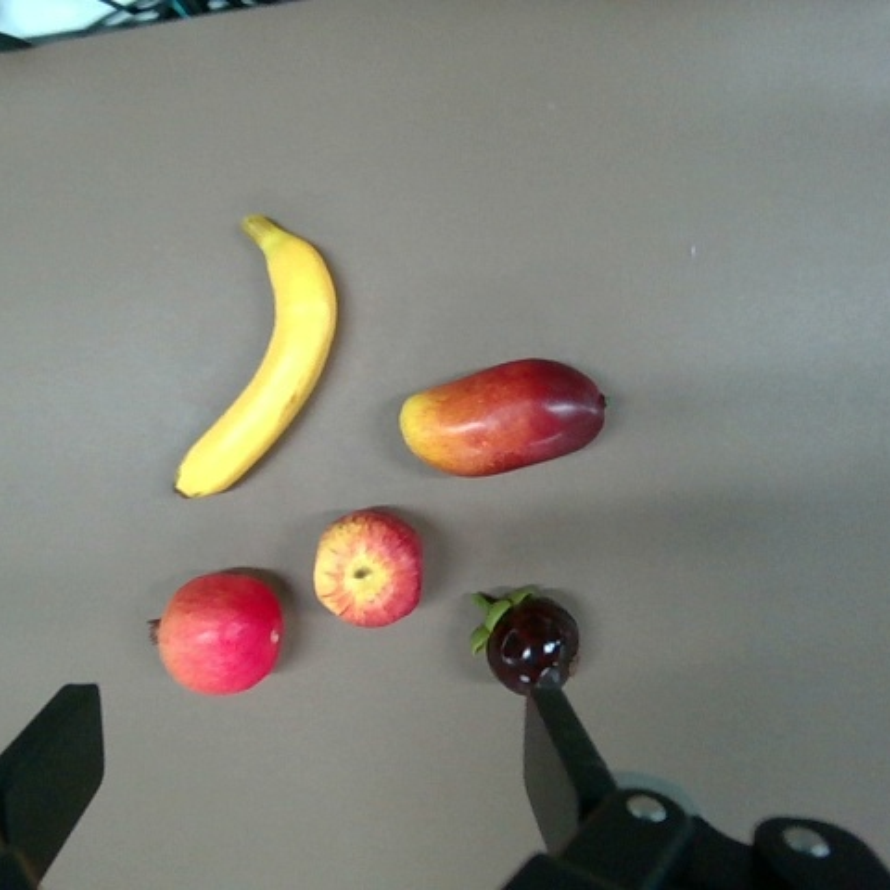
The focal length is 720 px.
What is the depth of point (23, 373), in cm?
51.0
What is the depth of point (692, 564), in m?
0.465
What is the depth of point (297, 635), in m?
0.501
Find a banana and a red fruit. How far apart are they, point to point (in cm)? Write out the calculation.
Banana: pixel (269, 360), depth: about 45.4 cm
Red fruit: pixel (219, 635), depth: about 43.7 cm
Difference across the image: about 17.2 cm
Depth difference = 45.4 - 43.7 = 1.7 cm
Total distance = sqrt(difference across the image^2 + depth difference^2) = sqrt(17.2^2 + 1.7^2) = 17.3 cm
